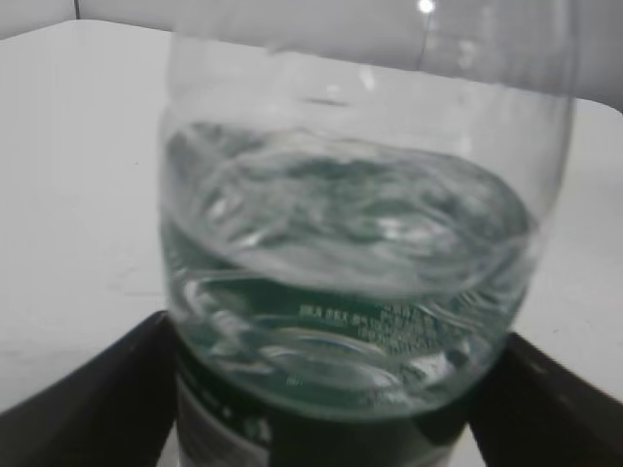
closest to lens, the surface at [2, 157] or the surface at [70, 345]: the surface at [70, 345]
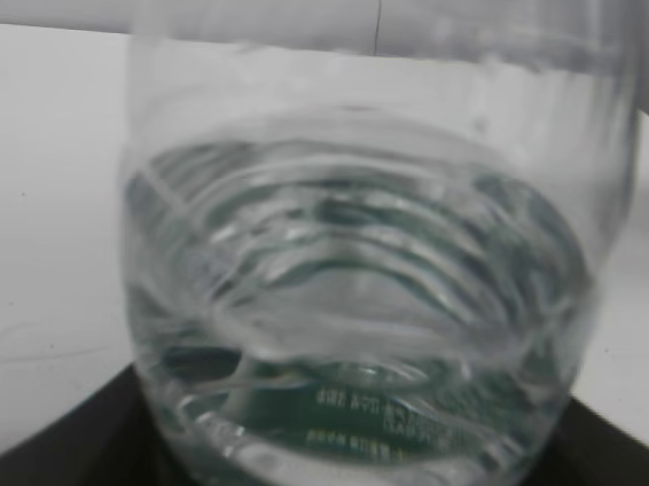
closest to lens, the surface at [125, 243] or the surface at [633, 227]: the surface at [125, 243]
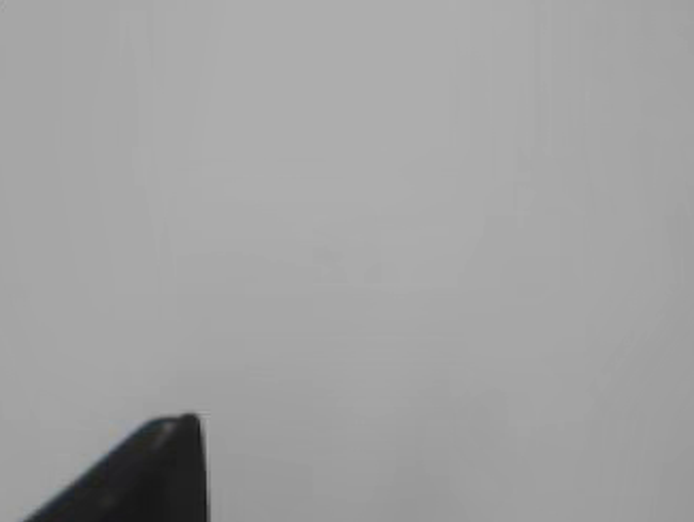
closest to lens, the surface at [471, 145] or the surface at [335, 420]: the surface at [335, 420]
